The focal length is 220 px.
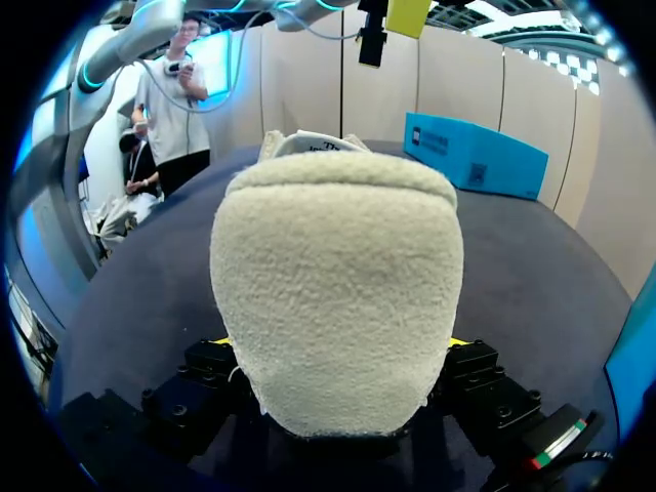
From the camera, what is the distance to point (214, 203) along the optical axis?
0.315 meters

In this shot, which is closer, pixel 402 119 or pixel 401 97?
pixel 401 97

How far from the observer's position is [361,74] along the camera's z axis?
3.914 ft

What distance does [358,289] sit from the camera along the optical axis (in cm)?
4.7

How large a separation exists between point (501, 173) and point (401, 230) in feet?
1.597

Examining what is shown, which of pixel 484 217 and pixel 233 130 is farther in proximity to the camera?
pixel 233 130

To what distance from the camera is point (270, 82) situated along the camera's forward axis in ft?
4.348

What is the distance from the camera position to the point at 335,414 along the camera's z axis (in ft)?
0.170

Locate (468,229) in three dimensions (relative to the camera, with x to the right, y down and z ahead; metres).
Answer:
(0.172, -0.031, 0.257)

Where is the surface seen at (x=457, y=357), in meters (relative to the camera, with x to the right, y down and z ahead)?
(0.043, 0.039, 0.065)

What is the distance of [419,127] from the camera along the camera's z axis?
50.7cm

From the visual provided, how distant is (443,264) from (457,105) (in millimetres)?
2049

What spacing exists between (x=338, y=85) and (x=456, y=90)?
101.4cm

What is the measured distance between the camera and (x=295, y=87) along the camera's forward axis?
132.6 cm

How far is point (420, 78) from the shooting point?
1.307m

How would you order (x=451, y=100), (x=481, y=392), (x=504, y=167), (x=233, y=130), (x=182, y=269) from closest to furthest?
(x=481, y=392) < (x=182, y=269) < (x=504, y=167) < (x=451, y=100) < (x=233, y=130)

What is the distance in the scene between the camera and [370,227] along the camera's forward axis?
4.5 cm

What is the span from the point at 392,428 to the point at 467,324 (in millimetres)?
120

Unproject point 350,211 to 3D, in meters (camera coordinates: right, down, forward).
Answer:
(0.002, -0.008, 0.045)

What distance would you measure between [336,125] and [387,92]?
511mm

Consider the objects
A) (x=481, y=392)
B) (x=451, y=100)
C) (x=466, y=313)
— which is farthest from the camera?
(x=451, y=100)

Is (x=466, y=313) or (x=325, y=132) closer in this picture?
(x=466, y=313)

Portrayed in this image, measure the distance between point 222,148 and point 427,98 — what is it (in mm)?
1923
